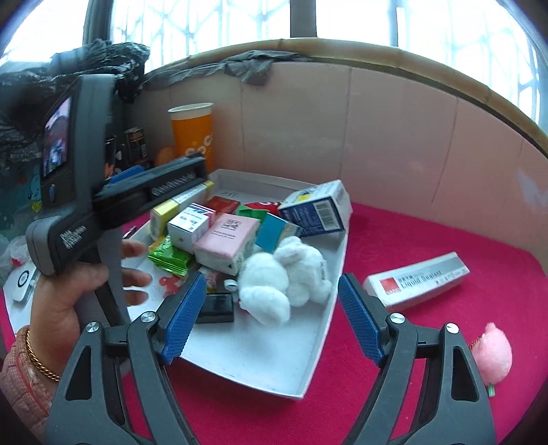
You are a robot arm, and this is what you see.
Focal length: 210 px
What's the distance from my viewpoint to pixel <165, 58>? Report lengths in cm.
37.6 centimeters
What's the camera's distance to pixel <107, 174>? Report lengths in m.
0.307 meters
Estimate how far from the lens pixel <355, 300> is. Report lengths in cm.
8.9 centimeters
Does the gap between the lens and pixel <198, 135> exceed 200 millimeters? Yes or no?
yes
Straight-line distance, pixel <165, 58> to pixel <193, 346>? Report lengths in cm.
62.9 centimeters
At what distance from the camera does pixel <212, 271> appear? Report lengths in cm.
21.8 centimeters
